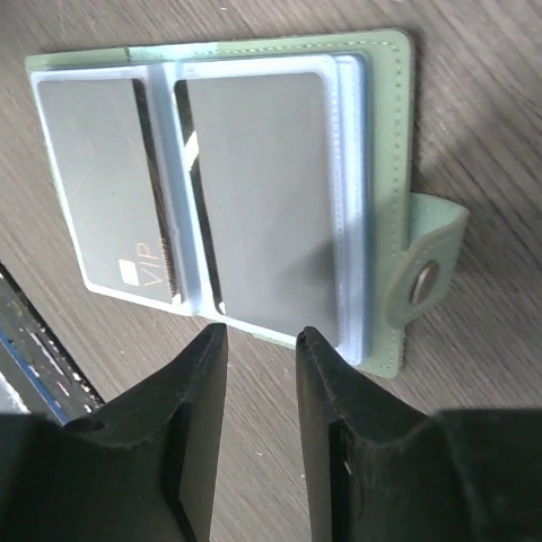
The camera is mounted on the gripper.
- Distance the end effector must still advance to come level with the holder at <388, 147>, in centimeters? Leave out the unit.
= 2.5
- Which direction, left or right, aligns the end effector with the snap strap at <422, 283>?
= right
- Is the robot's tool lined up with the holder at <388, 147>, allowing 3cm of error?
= No.
